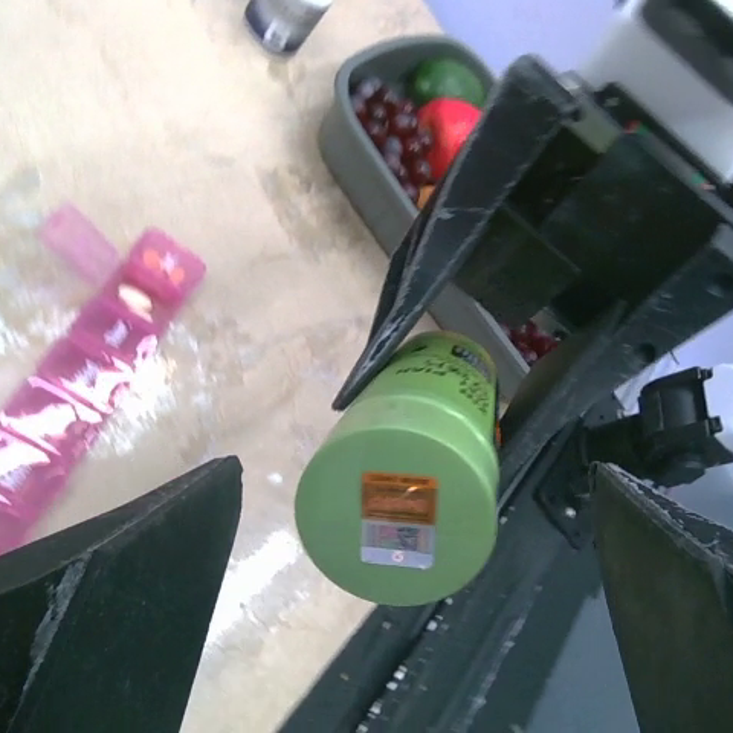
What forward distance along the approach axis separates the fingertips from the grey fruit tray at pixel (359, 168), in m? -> 0.350 metres
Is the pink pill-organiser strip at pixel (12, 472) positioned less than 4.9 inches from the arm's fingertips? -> No
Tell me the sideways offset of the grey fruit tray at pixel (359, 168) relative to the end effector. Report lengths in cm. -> Left 5.6 centimetres
